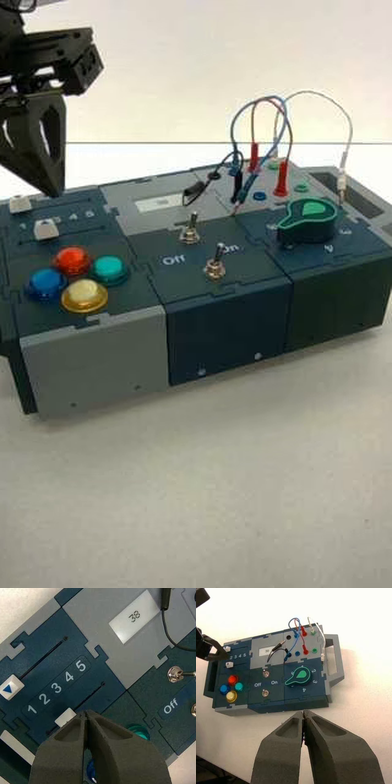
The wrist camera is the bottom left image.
> depth from camera for the spot at pixel (x=102, y=588)
a) 52.1 cm b) 91.7 cm c) 29.6 cm d) 16.8 cm
d)
> Next: the spot at pixel (x=43, y=588) or the spot at pixel (x=50, y=779), which is closer to the camera?
a) the spot at pixel (x=43, y=588) b) the spot at pixel (x=50, y=779)
b)
> How far does the spot at pixel (x=166, y=750) lie from the point of view of this shot?
a) 32.7 cm b) 22.8 cm c) 46.9 cm
b)
> Taking 4 cm as the threshold, is the spot at pixel (x=76, y=736) beyond it from the camera?
a) Yes b) No
a)
> Can you tell how far the spot at pixel (x=47, y=653) is from the camera?
a) 6.3 cm b) 10.2 cm c) 16.3 cm
c)
> I'd like the distance from the camera to the spot at pixel (x=171, y=710).
a) 21.8 cm b) 31.6 cm
a)
